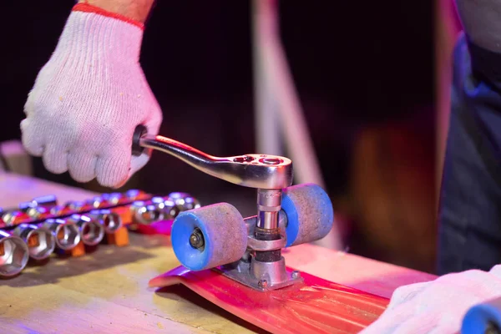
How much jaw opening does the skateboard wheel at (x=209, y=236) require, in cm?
4.5 cm
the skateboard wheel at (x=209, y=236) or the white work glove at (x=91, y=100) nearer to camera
I'd say the skateboard wheel.
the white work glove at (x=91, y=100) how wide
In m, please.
roughly 0.112 m
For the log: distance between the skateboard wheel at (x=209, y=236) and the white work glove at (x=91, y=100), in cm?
approx 17.7 cm
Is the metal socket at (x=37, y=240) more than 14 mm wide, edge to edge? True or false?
True
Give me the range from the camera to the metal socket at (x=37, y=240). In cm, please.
The metal socket at (x=37, y=240) sits about 77.8 cm away.
